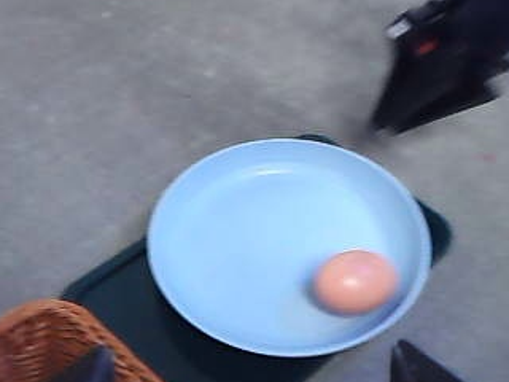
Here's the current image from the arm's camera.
Query: Is the pinkish-brown egg at pixel (357, 280) more than 4 centimeters in width?
Result: Yep.
Query: which direction does the pinkish-brown egg at pixel (357, 280) have to move sideways to be centered in the pic?
Result: Left.
